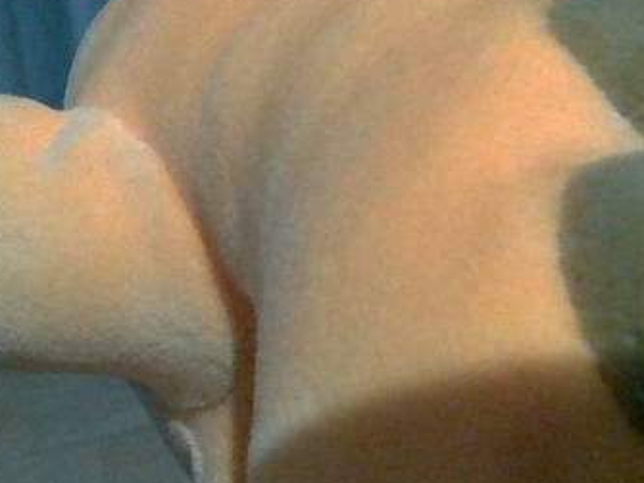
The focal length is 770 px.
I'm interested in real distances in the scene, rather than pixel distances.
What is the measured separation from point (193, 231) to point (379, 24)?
1.75 inches

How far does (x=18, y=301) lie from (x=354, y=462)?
66 millimetres

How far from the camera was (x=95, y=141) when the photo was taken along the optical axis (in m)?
0.118

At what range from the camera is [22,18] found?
0.936 meters

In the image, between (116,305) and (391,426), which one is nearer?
(391,426)

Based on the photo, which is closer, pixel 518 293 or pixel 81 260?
pixel 518 293

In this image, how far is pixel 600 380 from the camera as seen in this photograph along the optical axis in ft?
0.207

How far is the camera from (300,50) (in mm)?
92

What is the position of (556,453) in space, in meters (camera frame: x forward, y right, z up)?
(0.063, 0.019, -0.017)

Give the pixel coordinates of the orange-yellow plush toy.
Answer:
(364,206)

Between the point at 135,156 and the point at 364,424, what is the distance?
0.064 meters

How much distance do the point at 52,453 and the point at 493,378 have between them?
79.9 centimetres

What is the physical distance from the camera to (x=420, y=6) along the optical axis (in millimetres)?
84

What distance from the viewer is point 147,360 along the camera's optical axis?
12.1 cm

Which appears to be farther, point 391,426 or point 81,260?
point 81,260

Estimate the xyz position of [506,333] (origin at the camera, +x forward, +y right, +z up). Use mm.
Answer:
(64, 15, -8)

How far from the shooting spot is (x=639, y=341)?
61 millimetres

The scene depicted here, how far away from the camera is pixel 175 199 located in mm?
114
